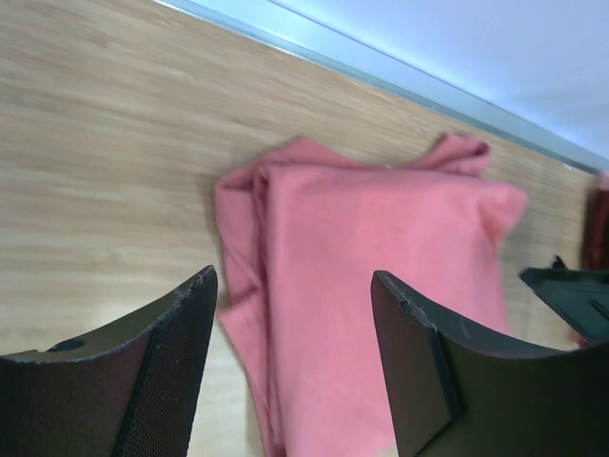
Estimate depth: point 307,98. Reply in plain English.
The distance from the camera to point 307,98 is 256 mm.

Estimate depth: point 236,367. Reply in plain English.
The distance from the camera to point 236,367 is 241 mm.

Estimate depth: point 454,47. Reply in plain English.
The distance from the camera to point 454,47 is 286 mm.

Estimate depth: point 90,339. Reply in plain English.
The distance from the camera to point 90,339 is 80 mm.

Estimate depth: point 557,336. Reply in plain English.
The distance from the camera to point 557,336 is 454 mm.

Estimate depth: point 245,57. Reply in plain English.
The distance from the camera to point 245,57 is 232 mm.

